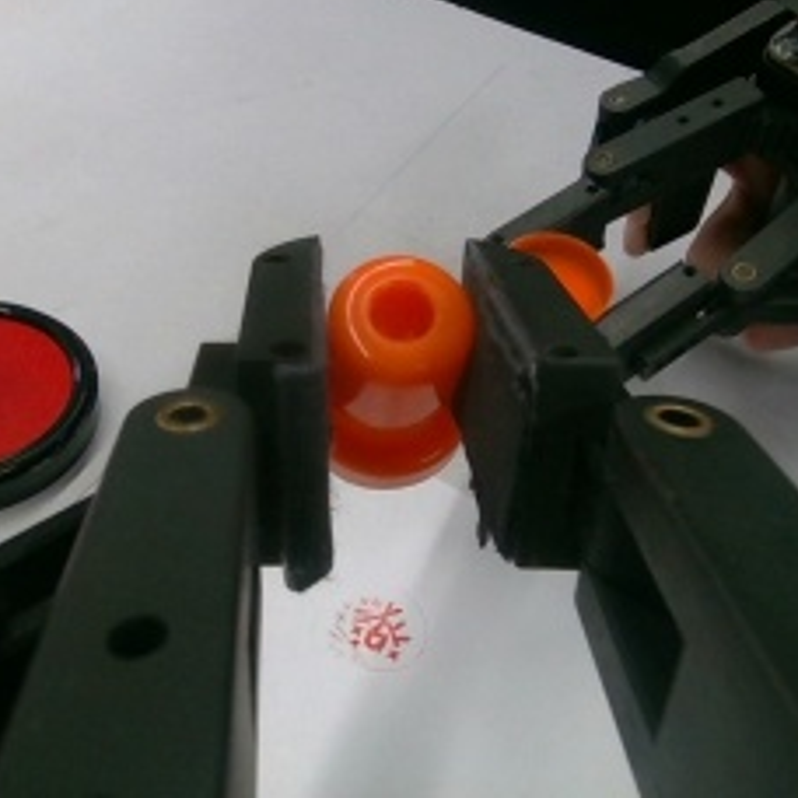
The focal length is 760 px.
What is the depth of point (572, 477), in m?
0.084
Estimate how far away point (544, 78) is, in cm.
42.9
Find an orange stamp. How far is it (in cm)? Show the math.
Location: (400, 369)
Edges: (402, 257), (402, 484)
Span in the image = 484 - 257 = 227 px
Actual span ≈ 3.1 cm
Distance from the camera = focal length · actual span / span in the image = 760 · 3.1 / 227 = 10.4 cm
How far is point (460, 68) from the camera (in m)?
0.421
